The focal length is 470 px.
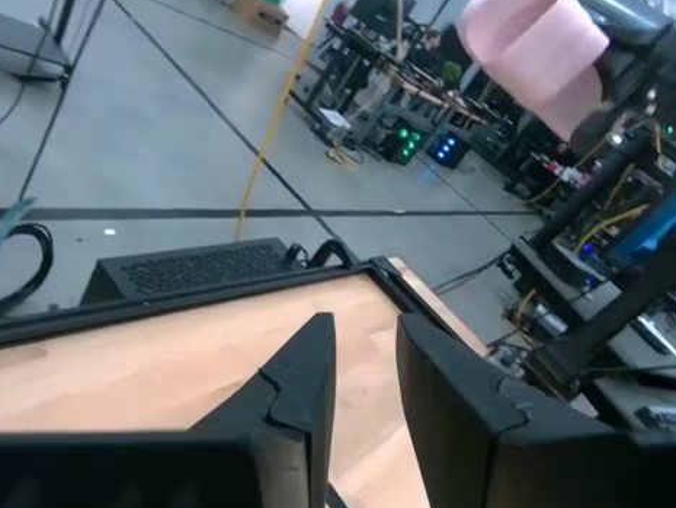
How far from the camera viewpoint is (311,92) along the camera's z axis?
4915 millimetres

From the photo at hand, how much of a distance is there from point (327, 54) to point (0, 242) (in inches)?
194.95

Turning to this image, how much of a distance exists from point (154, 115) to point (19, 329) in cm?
286.2

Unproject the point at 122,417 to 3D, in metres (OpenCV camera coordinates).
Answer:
(-0.202, 0.153, 0.433)

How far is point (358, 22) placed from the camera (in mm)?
4435

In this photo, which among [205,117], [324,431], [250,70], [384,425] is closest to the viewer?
[324,431]

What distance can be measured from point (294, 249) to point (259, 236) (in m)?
1.279

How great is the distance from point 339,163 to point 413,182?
1200mm

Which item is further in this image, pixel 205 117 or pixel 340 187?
pixel 340 187

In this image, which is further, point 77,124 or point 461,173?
point 461,173

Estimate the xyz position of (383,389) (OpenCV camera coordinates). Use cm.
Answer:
(6.7, 20.0, 69.7)

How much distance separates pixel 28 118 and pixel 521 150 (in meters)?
4.945

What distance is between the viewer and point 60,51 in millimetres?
2580

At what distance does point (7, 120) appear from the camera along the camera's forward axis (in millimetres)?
2102

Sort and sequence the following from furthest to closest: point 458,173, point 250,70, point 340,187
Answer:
point 458,173 > point 250,70 > point 340,187

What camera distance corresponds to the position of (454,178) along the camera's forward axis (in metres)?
5.831

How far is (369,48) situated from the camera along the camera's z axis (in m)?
4.512

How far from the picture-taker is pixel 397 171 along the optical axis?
535.9 centimetres

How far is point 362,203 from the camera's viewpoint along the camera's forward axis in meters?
3.980

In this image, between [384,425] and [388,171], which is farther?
[388,171]

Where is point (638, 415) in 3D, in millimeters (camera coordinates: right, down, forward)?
(657, 352, 1029)

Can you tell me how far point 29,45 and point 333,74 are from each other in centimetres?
288.1

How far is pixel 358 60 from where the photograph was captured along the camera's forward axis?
4619 millimetres
